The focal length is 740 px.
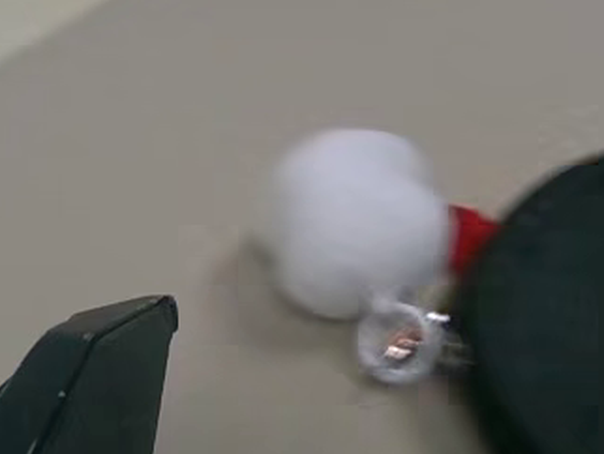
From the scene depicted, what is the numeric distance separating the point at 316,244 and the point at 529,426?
8.2cm

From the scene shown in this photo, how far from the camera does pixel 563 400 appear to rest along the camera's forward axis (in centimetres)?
18.3

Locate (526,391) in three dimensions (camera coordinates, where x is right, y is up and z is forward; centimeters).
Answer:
(5.9, -4.3, 18.7)

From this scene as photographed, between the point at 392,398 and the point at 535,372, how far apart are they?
0.146 ft

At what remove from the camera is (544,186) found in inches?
9.94

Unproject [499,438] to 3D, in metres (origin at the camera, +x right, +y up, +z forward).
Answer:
(0.051, -0.054, 0.184)

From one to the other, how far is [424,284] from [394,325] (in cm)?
2.0

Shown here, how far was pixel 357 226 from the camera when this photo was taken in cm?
22.2

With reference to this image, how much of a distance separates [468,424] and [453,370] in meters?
0.02

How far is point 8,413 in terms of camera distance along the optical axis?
2.68 inches

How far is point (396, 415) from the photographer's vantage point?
0.21 meters

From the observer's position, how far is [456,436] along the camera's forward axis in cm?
20.1

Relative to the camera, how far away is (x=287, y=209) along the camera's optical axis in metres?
0.23

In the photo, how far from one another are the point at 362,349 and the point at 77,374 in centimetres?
15.2

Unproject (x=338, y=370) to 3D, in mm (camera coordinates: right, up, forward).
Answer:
(12, -45, 229)

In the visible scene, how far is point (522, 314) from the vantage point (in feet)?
0.69

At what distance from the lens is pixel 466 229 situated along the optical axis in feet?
0.80
